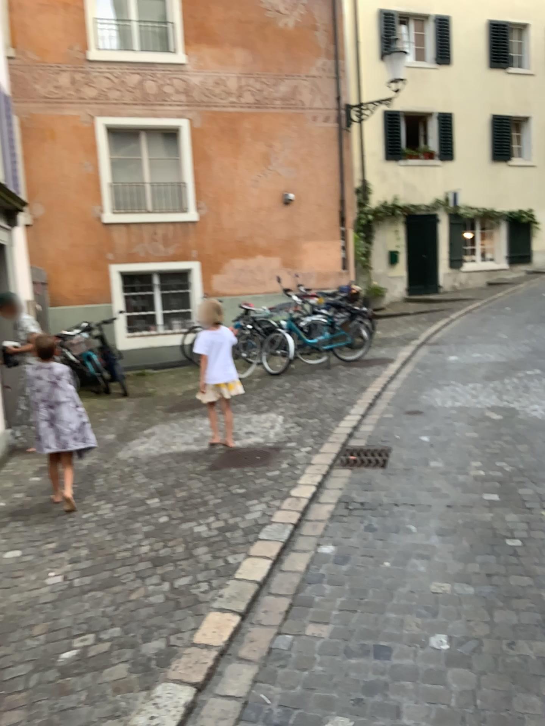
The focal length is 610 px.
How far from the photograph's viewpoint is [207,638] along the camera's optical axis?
2475mm

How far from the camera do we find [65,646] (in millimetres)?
2551

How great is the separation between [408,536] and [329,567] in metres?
0.53

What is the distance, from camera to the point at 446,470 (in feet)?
13.8

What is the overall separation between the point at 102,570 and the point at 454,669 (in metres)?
1.84

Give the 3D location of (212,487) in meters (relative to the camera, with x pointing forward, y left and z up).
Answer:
(4.27, 0.42, -0.89)

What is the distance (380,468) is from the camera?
4.38 metres

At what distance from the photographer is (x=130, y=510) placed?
4.05m

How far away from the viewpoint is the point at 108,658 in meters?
2.42

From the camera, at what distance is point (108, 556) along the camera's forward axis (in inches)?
133

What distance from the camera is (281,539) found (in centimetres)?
336

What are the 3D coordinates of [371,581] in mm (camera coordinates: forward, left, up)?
(2875, -463, -1039)

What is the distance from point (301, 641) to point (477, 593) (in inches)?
32.8

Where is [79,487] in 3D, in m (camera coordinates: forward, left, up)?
(4.70, 1.50, -0.98)

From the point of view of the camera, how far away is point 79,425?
443cm

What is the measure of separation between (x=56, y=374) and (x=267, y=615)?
244 centimetres
